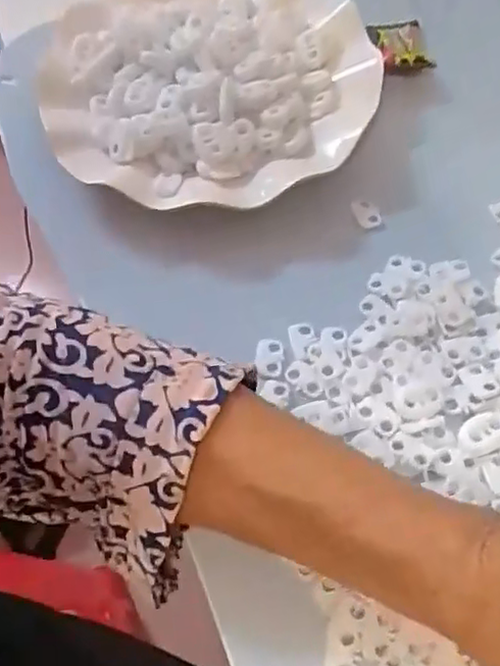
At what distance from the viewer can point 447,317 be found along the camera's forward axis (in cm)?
31.3

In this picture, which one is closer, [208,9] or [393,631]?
[393,631]

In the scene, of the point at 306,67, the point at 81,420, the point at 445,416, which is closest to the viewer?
the point at 81,420

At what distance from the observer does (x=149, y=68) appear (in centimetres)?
37.4

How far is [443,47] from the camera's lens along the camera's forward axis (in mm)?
403

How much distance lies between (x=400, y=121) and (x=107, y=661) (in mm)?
377

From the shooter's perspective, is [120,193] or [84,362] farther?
[120,193]

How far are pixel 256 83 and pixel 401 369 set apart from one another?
0.171 meters

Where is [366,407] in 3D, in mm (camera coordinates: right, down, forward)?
(50, 32, 297)

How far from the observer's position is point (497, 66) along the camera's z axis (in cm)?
40.1

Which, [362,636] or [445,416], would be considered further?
[445,416]

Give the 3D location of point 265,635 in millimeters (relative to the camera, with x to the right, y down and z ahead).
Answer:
(6, 112, 256)

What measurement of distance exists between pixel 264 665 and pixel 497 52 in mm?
360

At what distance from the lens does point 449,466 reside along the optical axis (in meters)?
0.285

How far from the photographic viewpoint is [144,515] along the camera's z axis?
24.6 cm

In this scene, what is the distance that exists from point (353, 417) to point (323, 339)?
0.040 meters

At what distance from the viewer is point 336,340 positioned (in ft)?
1.031

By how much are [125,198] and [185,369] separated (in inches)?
4.90

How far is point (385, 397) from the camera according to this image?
30.0cm

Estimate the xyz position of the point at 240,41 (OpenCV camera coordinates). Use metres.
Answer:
(-0.005, -0.164, 0.370)

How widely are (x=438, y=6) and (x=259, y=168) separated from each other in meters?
0.181

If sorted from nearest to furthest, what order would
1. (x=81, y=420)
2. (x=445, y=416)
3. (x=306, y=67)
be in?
1. (x=81, y=420)
2. (x=445, y=416)
3. (x=306, y=67)

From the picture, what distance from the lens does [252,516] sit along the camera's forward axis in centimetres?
23.4
